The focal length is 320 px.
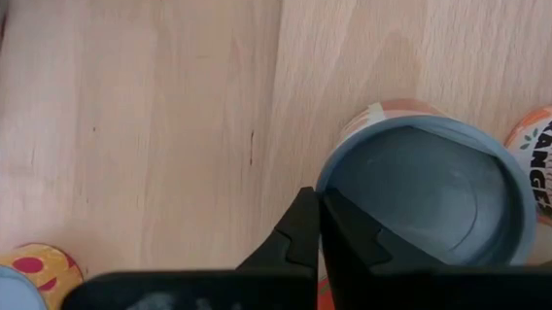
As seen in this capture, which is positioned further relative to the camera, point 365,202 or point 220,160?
point 220,160

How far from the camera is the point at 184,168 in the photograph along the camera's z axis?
0.678ft

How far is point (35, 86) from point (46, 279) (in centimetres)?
12.0

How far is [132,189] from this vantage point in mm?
209

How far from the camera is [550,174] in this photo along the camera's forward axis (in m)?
0.13

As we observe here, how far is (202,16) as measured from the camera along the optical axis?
0.20 m

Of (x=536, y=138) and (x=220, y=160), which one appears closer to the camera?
(x=536, y=138)

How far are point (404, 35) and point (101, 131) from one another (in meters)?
0.19

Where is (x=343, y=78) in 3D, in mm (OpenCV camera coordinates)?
(34, -38, 157)

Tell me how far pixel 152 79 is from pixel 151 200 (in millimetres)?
78

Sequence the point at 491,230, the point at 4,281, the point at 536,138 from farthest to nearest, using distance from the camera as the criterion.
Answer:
the point at 4,281, the point at 536,138, the point at 491,230

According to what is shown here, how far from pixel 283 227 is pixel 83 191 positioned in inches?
7.33

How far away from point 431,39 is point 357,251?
133 mm

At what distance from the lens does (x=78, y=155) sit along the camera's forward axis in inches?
8.23

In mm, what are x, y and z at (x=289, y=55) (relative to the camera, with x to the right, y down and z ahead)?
(7, -49, 158)

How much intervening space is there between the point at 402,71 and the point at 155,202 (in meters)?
0.17

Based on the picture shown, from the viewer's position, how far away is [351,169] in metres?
0.12

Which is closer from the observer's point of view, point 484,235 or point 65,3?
point 484,235

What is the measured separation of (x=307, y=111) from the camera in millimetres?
159

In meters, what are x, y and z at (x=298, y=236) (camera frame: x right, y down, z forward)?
(0.005, 0.018, 0.070)

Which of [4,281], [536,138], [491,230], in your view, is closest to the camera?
[491,230]

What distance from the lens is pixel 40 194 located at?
8.34 inches

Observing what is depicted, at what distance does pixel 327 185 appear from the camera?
104 mm
